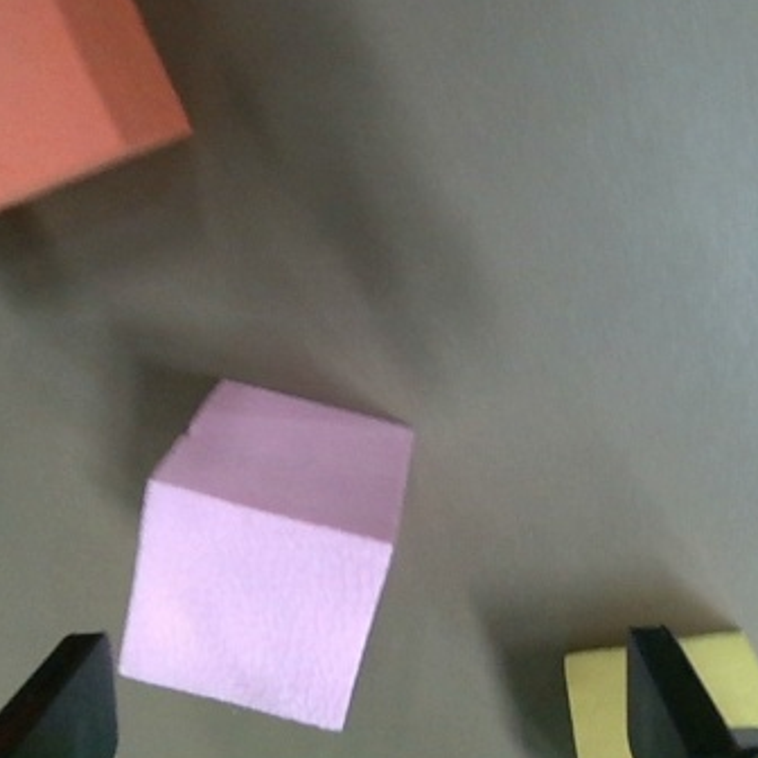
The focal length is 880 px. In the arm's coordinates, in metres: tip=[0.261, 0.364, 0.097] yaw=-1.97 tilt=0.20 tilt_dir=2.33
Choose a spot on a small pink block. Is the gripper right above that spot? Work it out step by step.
Small pink block: pixel (276, 504)
Where the gripper would land: (405, 477)
Gap right in the picture ≈ -0.028 m
Gap up in the picture ≈ 0.003 m
Picture right, in the arm's axes = (cos(yaw), sin(yaw)) = (cos(-1.97), sin(-1.97)) = (-0.389, -0.921)
Picture up, in the arm's axes = (-sin(yaw), cos(yaw)) = (0.921, -0.389)
Move = gap right × picture right + gap up × picture up = -0.028 × (-0.389, -0.921) + 0.003 × (0.921, -0.389) = (0.014, 0.025) m
New position = tip + move = (0.261, 0.364) + (0.014, 0.025) = (0.275, 0.389) m
Distance to move = √(0.014² + 0.025²) = 0.029 m
Lined up (within 0.02 m)? 0.029 ≥ 0.02, so no
